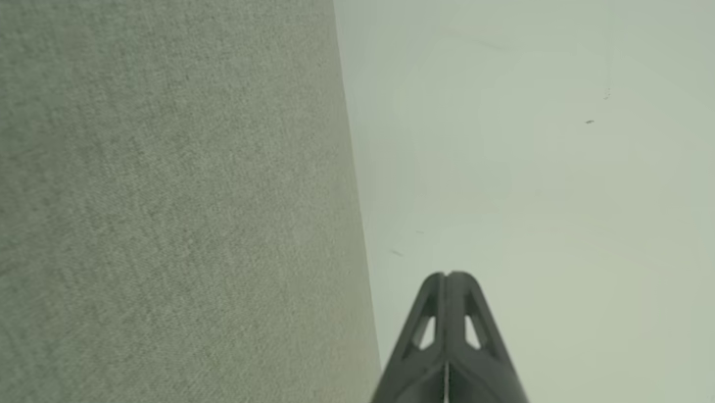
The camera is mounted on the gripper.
Query: Depth to point (179, 268), please. Roughly is fine. Tell me briefly.
Result: 238 millimetres or so.
Query: Depth of point (165, 61) from the viewer? Roughly is fine. Answer in a sentence.
Result: That's 242 millimetres.
Query: Tell me the distance between the camera and point (121, 299). Roughly is fine. Tell me briefly.
Result: 203 millimetres or so.
